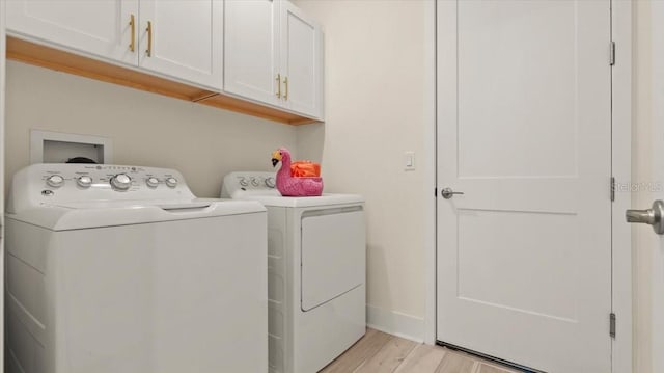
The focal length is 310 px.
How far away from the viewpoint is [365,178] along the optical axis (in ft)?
6.88

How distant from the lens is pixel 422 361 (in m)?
1.64

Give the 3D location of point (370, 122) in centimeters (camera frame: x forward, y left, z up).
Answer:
(206, -26, 43)

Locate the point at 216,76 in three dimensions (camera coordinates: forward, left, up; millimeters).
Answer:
(1545, 579, 551)

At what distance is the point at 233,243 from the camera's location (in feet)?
3.75

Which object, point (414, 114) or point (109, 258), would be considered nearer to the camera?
point (109, 258)

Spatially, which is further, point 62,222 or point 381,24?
point 381,24

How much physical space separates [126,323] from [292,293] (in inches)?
26.4

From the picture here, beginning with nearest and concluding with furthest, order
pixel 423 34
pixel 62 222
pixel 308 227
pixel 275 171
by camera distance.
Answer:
pixel 62 222
pixel 308 227
pixel 423 34
pixel 275 171

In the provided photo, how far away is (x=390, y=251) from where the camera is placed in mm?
1999

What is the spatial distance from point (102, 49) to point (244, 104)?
76 centimetres

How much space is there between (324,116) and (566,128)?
1.44 m

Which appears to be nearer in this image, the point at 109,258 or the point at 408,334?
the point at 109,258

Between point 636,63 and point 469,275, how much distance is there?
1.21m

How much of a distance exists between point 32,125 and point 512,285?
7.45ft

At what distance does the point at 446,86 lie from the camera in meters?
1.78

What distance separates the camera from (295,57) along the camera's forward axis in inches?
78.6

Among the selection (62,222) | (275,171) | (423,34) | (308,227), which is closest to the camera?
(62,222)

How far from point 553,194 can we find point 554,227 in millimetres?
156

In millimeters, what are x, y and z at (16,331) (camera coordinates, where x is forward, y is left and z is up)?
(1004, 1028, -473)

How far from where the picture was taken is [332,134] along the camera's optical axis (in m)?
2.25

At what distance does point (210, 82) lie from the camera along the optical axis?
4.98ft

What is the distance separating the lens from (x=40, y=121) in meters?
1.23
